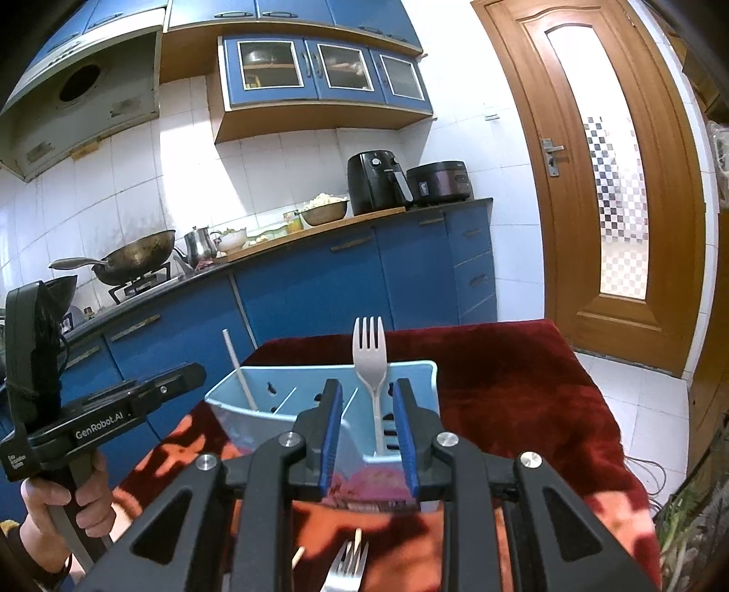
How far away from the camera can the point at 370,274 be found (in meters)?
0.89

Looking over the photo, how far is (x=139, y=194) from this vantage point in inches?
30.27

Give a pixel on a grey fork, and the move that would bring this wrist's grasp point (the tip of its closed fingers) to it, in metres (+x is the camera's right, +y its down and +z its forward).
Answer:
(372, 364), offset (0.004, 0.000, 0.076)

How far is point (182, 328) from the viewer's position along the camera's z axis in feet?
1.90

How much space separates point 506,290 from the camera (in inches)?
54.70

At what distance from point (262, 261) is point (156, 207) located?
2.181 ft

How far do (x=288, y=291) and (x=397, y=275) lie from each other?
0.40 m

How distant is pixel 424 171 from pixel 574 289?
919 mm

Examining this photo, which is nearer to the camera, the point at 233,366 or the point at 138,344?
the point at 138,344

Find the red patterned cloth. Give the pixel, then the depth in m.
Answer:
(524, 378), 0.287 m

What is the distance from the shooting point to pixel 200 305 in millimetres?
599

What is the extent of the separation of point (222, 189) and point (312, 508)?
1198 millimetres

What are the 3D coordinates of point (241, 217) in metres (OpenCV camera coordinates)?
(-0.532, -0.422, 1.063)

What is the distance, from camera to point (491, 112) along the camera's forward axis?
3.262 ft

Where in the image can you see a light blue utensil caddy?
(413,378)

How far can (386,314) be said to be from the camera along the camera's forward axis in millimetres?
963

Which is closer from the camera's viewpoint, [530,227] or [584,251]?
[584,251]

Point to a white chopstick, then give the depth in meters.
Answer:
(239, 371), 0.251 meters

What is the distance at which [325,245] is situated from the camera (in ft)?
2.56

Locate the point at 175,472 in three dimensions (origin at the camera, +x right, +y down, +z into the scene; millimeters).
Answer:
(-238, 196, 248)
